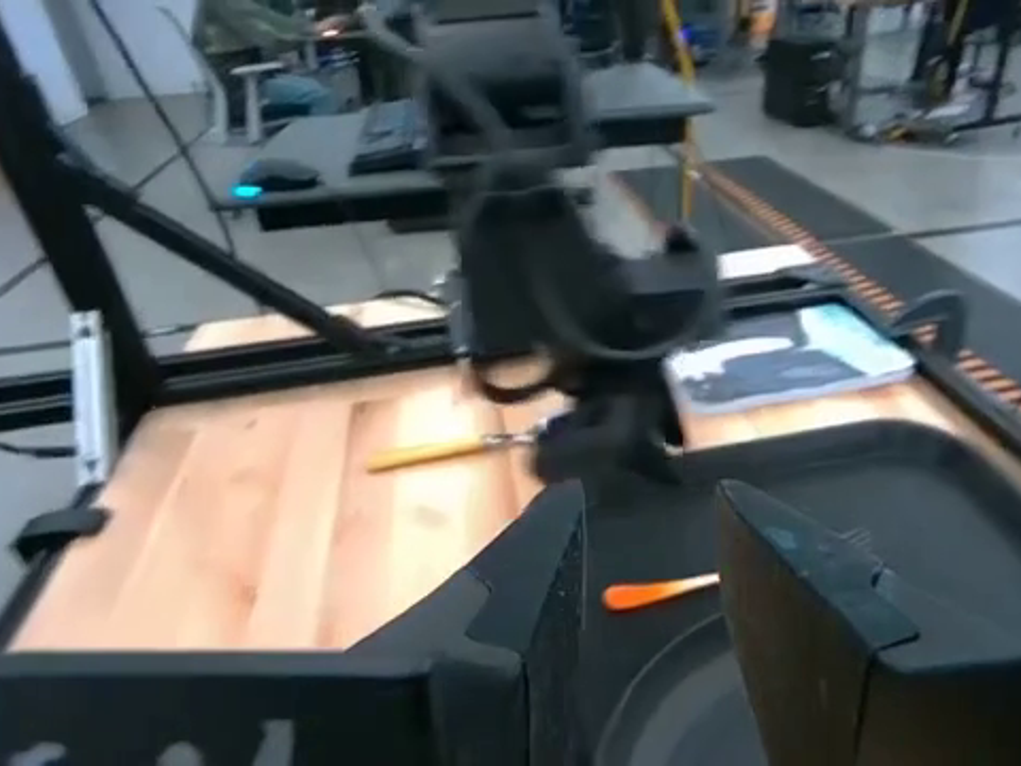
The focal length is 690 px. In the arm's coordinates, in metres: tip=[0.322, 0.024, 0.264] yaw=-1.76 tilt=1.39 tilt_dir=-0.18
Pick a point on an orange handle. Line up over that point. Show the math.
Orange handle: pixel (662, 590)
Spot straight below the gripper: below the picture
Error right in the picture ≈ 0.019 m
Error up in the picture ≈ 0.234 m
Picture right, in the arm's axes = (cos(yaw), sin(yaw)) = (cos(-1.76), sin(-1.76)) = (-0.188, -0.982)
Picture up, in the arm's axes = (-sin(yaw), cos(yaw)) = (0.982, -0.188)
Move = error right · picture right + error up · picture up = 0.019 · (-0.188, -0.982) + 0.234 · (0.982, -0.188) = (0.226, -0.063) m
Goal = tip + move = (0.322, 0.024) + (0.226, -0.063) = (0.548, -0.039) m
Length of the move = √(0.226² + (-0.063)²) = 0.235 m
Lined up already (within 0.02 m)? 0.235 ≥ 0.02, so no
